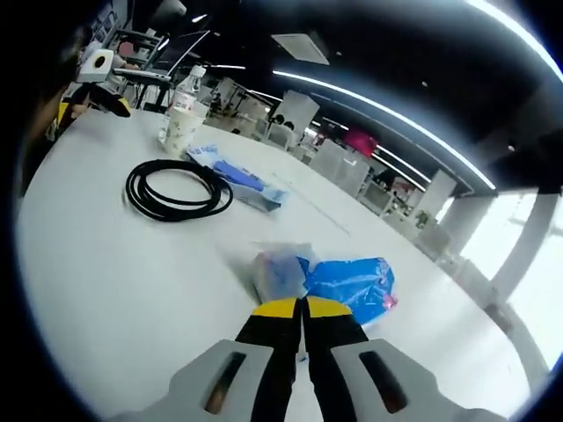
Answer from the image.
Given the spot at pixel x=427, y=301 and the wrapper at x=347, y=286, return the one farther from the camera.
the spot at pixel x=427, y=301
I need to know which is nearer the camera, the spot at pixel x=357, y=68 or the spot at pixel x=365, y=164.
the spot at pixel x=365, y=164
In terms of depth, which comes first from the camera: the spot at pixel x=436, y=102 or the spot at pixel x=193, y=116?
the spot at pixel x=193, y=116
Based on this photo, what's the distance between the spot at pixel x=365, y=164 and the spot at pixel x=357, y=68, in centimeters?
257.2 cm
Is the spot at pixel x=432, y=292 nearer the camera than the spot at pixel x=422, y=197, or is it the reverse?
the spot at pixel x=432, y=292
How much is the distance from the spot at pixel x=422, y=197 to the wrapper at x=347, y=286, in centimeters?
584.3 cm
